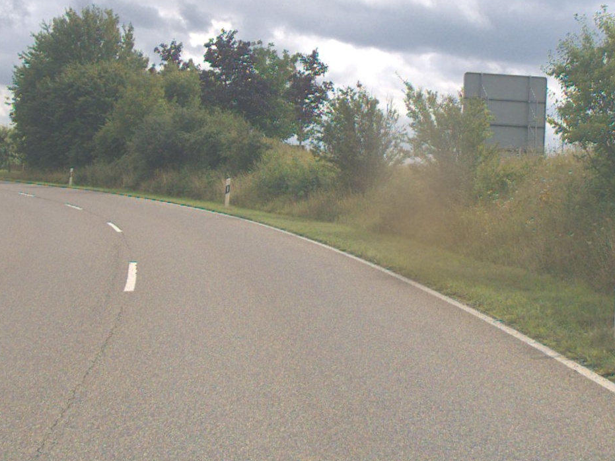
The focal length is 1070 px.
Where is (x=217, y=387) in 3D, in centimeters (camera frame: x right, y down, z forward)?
(-65, 107, 772)

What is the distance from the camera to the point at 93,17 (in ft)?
246

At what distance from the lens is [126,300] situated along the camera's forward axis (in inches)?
491

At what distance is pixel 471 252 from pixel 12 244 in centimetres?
917

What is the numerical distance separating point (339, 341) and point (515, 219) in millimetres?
11172

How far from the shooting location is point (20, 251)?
19.4 meters

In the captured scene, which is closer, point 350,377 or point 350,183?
point 350,377

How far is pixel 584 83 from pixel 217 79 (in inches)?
2175

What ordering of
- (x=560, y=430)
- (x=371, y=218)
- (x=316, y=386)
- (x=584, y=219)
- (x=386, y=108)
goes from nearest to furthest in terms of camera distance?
(x=560, y=430) → (x=316, y=386) → (x=584, y=219) → (x=371, y=218) → (x=386, y=108)

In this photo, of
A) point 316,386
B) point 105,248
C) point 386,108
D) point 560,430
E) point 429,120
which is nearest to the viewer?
point 560,430

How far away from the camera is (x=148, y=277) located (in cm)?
1487

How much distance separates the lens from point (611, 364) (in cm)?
830

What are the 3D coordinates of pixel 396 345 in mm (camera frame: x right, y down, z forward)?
(775, 955, 9418)

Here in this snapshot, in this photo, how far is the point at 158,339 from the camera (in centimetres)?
976

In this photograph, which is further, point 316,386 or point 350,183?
point 350,183

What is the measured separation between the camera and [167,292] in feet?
43.0

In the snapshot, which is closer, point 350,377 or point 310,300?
point 350,377

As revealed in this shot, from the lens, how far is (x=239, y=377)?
8001 millimetres

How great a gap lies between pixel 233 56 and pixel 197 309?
59.3 metres

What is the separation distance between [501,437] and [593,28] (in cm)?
1153

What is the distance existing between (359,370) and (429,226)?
48.5ft

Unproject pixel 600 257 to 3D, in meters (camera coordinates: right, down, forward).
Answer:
(3.99, 0.35, 14.61)

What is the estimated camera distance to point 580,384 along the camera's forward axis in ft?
25.4
